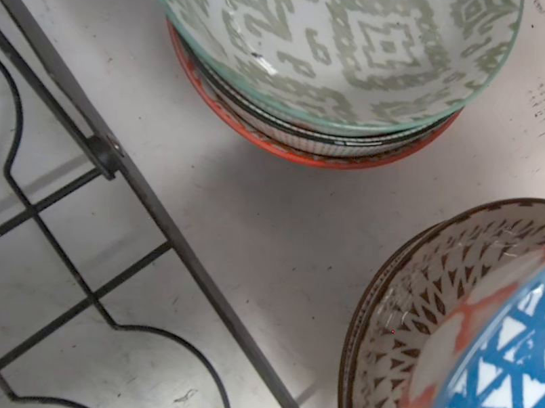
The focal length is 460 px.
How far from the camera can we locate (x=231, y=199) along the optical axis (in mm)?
213

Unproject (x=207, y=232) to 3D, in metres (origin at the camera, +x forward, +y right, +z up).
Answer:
(0.210, -0.025, -0.012)

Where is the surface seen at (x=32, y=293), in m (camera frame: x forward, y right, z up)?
(0.203, -0.086, -0.032)

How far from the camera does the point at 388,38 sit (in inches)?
7.18

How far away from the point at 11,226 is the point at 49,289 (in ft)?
0.09

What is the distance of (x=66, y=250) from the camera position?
20.7 cm

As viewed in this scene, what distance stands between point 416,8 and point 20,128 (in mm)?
164

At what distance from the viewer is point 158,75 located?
0.23m

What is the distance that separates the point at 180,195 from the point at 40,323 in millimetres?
67

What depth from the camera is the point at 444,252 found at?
140 mm

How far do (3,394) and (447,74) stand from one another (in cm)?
19.5

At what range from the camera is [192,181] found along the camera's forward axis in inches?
8.46

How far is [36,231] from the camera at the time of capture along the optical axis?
20.8 cm

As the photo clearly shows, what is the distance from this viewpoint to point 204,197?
0.21 metres

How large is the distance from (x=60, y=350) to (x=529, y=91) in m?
0.24

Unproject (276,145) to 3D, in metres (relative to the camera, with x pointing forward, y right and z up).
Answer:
(0.160, 0.003, 0.018)

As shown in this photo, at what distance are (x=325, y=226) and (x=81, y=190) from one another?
0.10 metres

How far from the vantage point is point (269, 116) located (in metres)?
0.14
